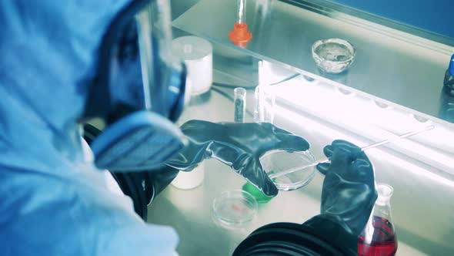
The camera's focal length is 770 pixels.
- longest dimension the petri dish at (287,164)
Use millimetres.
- It's 92 millimetres long.
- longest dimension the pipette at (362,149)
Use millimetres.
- It's 276 millimetres long.
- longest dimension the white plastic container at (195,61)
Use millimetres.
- It's 100 millimetres long.
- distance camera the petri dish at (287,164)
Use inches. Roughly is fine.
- About 50 inches from the camera.
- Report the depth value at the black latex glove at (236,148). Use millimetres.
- Depth: 1204 millimetres.
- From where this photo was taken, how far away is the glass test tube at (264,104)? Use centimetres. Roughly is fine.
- The camera is 132 centimetres from the glass test tube at (264,104).
